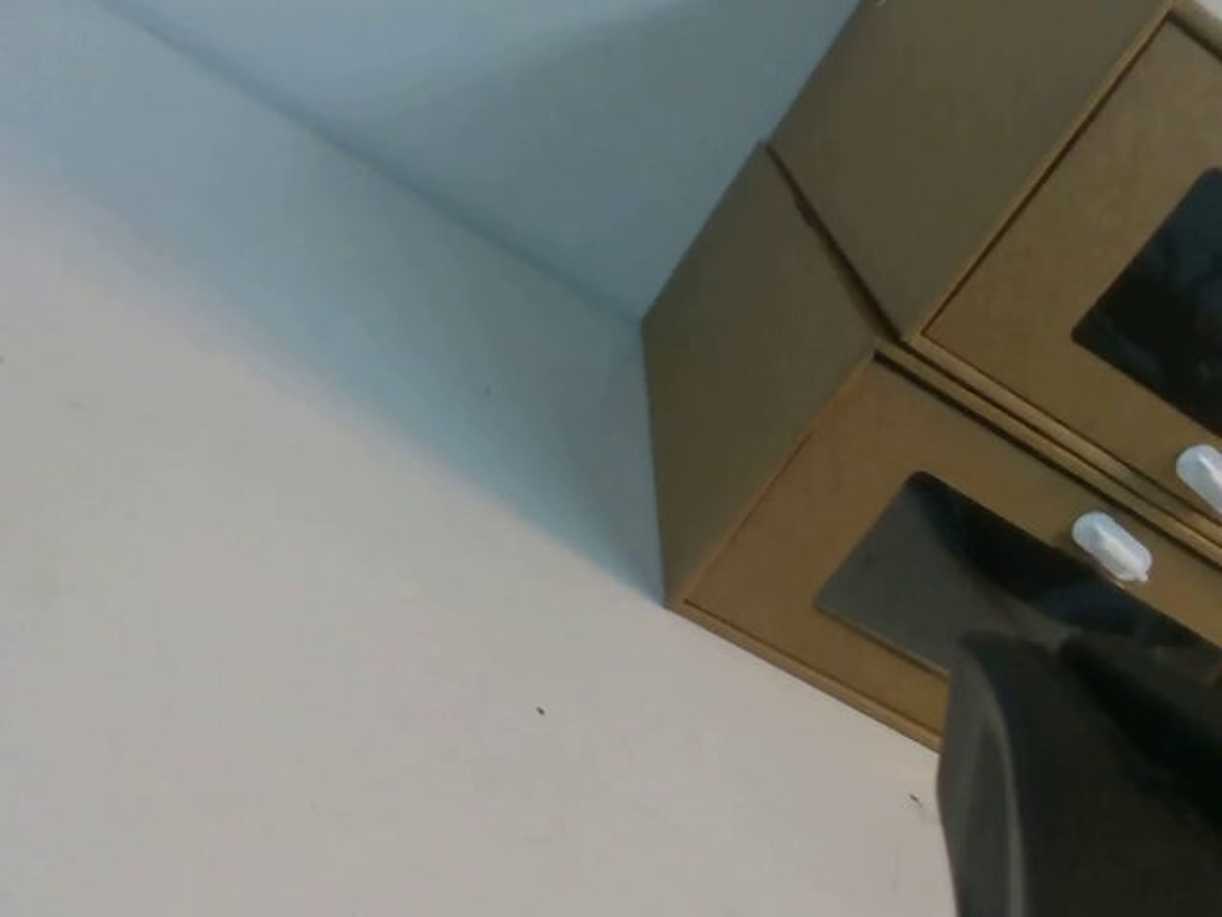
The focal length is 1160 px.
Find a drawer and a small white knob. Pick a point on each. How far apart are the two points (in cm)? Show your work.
Drawer: pixel (909, 526), depth ~ 44.9 cm
Small white knob: pixel (1121, 554), depth ~ 45.6 cm
Difference across the image ~ 8.4 cm
Depth difference = 45.6 - 44.9 = 0.7 cm
Straight-line distance = sqrt(difference across the image**2 + depth difference**2) = sqrt(8.4**2 + 0.7**2) = 8.4 cm
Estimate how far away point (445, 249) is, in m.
0.637
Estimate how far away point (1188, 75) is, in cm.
37.2
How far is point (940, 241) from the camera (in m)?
0.419
